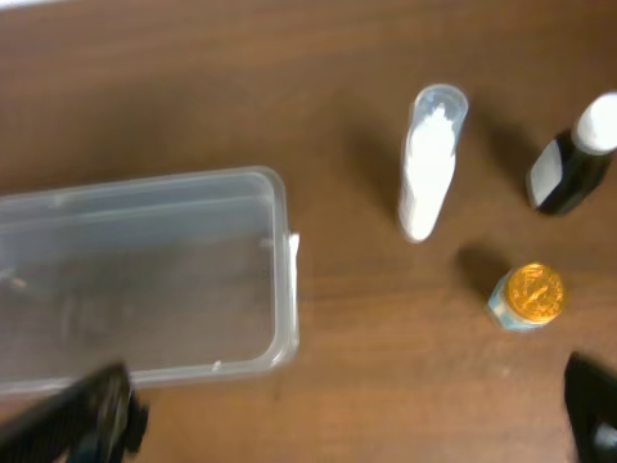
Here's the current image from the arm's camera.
Where's the white cap at (611,117) relative to you, gripper frame, all three ways? Answer: Right by 170 mm; up by 29 mm; forward by 189 mm.
distance camera the white printed label at (545,172) Answer: 321 mm.
Determine whether the container at (528,297) is within 460 mm of the end-effector fingertips. Answer: Yes.
Does the white printed label at (545,172) appear on the left or right relative to the tool tip? Answer: Right.
